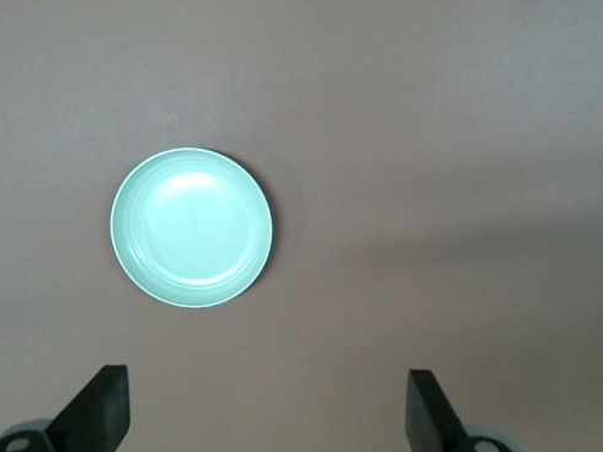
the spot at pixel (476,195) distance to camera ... 59.5 cm.
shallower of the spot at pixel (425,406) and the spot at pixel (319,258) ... The spot at pixel (425,406).
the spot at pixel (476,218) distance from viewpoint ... 60.0 cm.
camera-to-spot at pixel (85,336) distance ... 62.9 cm.
